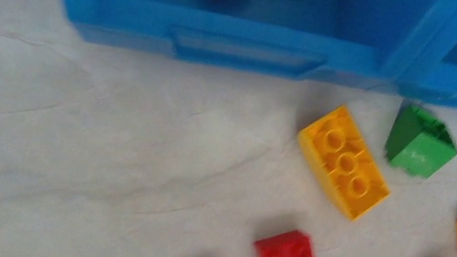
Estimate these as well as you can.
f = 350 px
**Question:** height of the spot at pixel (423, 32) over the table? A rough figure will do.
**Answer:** 8 centimetres

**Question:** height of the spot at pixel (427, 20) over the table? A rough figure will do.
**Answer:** 8 centimetres

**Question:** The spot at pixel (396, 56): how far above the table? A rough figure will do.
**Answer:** 7 centimetres

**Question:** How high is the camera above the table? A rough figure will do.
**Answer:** 21 centimetres

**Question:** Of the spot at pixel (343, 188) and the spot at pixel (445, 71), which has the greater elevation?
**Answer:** The spot at pixel (445, 71)

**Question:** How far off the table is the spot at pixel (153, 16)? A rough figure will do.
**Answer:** 6 centimetres

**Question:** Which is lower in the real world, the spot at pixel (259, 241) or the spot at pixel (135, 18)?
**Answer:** The spot at pixel (259, 241)

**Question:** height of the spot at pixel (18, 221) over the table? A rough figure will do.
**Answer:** 0 centimetres

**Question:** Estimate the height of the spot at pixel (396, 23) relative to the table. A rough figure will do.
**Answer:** 6 centimetres

